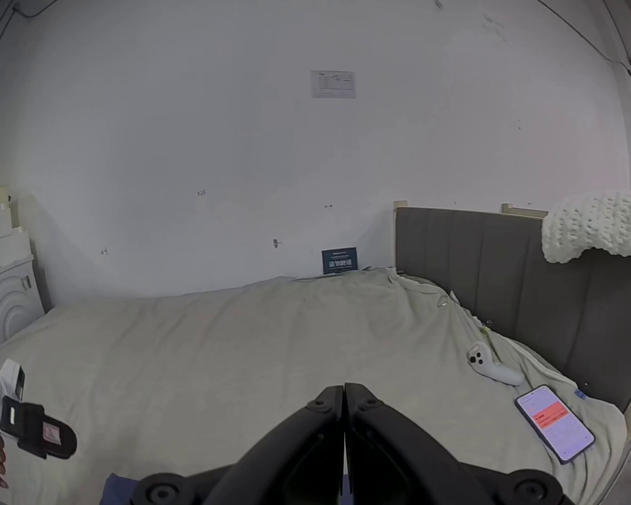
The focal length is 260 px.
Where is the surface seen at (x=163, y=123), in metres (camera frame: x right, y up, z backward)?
(-0.773, 0.650, -1.067)

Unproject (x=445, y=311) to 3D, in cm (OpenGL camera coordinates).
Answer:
(36.7, -16.3, -65.4)

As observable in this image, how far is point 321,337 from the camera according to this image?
2.096ft

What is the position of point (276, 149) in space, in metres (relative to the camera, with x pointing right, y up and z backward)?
(-0.192, 0.488, -1.172)

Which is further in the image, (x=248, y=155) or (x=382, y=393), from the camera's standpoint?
(x=248, y=155)

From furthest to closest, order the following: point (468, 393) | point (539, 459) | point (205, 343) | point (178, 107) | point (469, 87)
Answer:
1. point (469, 87)
2. point (178, 107)
3. point (205, 343)
4. point (468, 393)
5. point (539, 459)

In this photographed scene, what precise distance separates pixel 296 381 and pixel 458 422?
0.319 meters

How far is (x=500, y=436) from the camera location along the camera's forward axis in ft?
0.845

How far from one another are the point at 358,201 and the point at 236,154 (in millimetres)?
641

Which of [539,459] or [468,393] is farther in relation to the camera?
[468,393]

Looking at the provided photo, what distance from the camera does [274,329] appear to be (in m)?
0.714

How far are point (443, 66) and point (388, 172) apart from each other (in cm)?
80.8

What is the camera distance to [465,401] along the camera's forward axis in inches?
13.74

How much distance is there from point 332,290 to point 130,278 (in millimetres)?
1078

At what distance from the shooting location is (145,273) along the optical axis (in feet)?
3.874

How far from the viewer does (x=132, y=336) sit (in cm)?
70.4

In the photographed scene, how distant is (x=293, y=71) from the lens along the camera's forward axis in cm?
110.4

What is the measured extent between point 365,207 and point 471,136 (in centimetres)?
82.2

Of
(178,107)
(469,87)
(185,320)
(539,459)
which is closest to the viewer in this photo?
(539,459)

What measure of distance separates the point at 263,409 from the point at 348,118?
125.1 centimetres

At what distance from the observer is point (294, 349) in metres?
0.600

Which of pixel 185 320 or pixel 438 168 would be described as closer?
pixel 185 320

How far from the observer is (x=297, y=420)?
0.072m
